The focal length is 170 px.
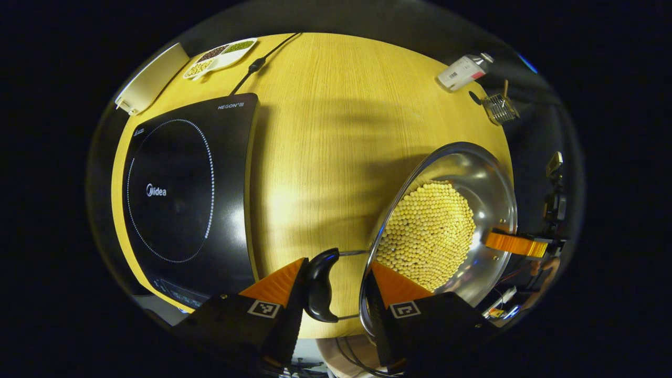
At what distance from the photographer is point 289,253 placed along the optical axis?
152mm

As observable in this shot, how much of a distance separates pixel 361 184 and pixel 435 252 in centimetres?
13.7

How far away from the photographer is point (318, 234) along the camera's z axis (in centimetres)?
15.8

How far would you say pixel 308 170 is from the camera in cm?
15.8

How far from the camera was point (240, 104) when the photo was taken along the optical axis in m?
0.117

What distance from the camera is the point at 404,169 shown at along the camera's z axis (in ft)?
0.580

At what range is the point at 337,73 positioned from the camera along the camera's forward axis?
16.6 centimetres

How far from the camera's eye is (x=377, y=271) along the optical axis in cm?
11.1

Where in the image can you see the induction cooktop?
(184, 194)

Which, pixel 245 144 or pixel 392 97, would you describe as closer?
pixel 245 144

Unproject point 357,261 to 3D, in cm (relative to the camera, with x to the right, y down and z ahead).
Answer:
(2.3, 8.4, 16.6)

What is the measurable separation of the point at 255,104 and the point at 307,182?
0.327ft

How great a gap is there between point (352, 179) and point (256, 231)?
111mm

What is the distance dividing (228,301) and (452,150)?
206 millimetres

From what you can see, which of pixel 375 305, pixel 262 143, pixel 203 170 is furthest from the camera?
pixel 262 143

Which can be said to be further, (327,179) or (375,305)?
(327,179)

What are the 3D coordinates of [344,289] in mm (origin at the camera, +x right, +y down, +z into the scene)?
(9, 127, 164)

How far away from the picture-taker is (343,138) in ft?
0.540
